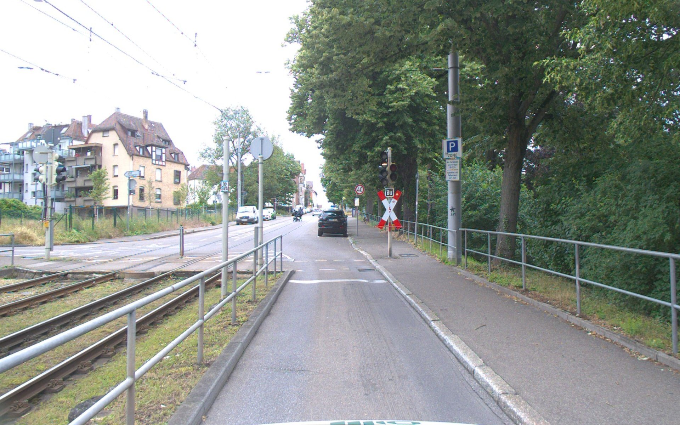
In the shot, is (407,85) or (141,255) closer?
(141,255)

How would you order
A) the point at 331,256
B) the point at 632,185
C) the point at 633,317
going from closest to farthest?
1. the point at 633,317
2. the point at 632,185
3. the point at 331,256

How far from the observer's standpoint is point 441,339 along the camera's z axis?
7106 millimetres

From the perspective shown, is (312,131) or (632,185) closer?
(632,185)

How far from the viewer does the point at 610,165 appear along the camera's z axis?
1059 centimetres

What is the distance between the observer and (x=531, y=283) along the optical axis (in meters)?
10.1

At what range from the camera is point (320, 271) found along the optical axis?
16.0 meters

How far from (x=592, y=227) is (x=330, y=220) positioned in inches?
1051

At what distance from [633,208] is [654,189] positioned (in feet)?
2.35

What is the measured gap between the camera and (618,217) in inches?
325

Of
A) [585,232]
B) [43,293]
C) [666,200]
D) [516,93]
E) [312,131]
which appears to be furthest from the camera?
[312,131]

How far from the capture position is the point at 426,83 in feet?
78.3

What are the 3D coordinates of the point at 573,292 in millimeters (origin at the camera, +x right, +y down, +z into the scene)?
(3990, 1394, 10019)

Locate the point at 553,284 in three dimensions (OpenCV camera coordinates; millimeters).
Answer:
(3845, 1323, 10565)

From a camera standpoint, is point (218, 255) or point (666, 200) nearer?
point (666, 200)

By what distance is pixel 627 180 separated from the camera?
9.42 m

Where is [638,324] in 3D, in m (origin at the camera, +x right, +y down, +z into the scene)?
(3.35, 1.26, 6.54)

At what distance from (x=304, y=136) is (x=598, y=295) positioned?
78.7 feet

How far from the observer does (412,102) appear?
89.3 feet

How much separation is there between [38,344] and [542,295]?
307 inches

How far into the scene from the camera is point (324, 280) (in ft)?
44.5

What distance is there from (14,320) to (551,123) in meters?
12.6

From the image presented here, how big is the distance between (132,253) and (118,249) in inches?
89.1
